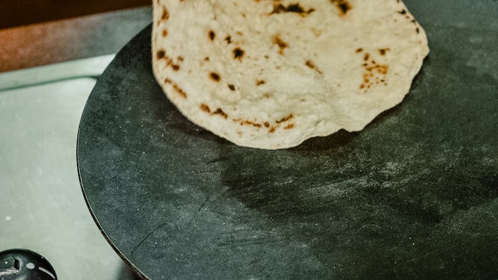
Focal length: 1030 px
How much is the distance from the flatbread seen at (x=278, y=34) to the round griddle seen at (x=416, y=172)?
Approximately 11.1 centimetres.
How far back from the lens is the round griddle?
Somewhere near 47.5 centimetres.
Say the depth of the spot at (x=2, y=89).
Depth: 54.1 centimetres.
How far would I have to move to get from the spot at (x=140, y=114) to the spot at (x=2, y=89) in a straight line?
It comes to 9.8 centimetres.
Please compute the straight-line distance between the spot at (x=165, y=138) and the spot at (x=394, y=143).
Best guess: 10.8 centimetres.
